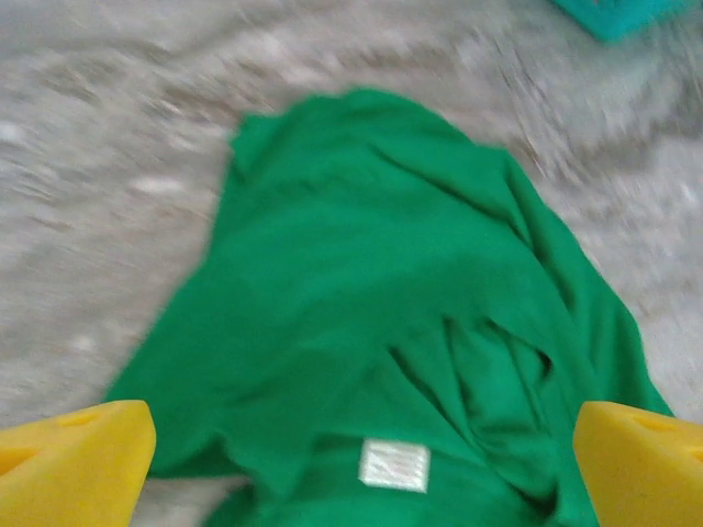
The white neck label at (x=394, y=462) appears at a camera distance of 21.1 cm.
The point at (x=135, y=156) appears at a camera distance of 30.3 cm.
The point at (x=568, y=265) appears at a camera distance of 28.4 cm.
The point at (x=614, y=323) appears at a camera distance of 28.5 cm.
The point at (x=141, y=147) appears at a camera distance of 30.7 cm.
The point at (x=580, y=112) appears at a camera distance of 40.0 cm.
